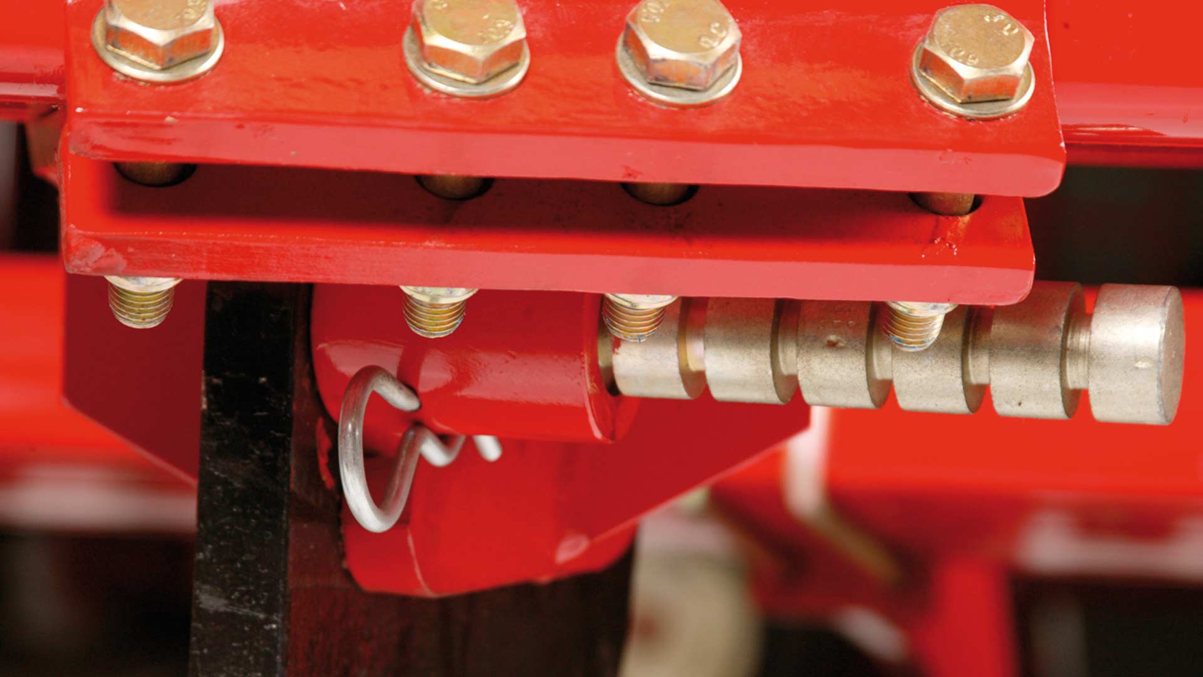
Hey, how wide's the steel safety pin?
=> Just about 35 millimetres.
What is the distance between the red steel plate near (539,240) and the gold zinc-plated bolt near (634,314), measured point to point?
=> The distance is about 38 millimetres.
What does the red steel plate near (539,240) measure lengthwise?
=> I'd put the red steel plate near (539,240) at 190 millimetres.
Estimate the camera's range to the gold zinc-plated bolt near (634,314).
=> 468 millimetres or so.
